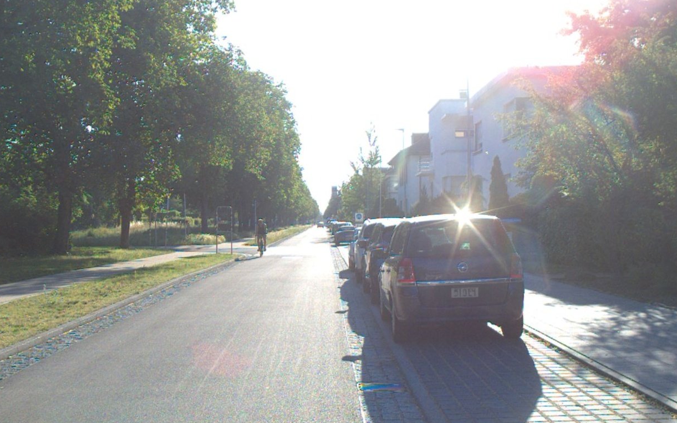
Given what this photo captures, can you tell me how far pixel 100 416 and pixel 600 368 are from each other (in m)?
5.20

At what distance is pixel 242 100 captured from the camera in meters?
41.3

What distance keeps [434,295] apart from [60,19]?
1381 cm

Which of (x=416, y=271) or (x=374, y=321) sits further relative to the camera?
(x=374, y=321)

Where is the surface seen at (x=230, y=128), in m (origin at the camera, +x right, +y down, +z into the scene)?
(-4.84, -3.53, 40.10)

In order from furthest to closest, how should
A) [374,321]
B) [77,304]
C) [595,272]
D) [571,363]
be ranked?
[595,272] → [77,304] → [374,321] → [571,363]

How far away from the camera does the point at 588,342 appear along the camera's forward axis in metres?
11.0

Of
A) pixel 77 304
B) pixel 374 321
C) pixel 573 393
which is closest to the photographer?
pixel 573 393

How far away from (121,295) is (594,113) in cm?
1099

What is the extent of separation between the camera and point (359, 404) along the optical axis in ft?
26.3

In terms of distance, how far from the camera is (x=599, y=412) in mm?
7381

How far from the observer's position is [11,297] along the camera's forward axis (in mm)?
17287

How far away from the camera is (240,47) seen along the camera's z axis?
42.6 m

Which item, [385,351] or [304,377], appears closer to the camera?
[304,377]

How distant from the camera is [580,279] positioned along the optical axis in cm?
2113

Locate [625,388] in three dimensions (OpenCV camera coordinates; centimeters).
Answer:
(265, 156, 839)

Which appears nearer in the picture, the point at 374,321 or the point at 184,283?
the point at 374,321

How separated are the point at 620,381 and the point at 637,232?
15975mm

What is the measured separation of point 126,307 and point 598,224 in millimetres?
10284

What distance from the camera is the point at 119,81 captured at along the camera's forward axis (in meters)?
31.0

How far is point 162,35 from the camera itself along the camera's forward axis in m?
34.8

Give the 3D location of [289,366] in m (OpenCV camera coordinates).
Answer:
(-0.56, 1.68, 10.12)

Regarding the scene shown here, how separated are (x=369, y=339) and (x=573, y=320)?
307cm
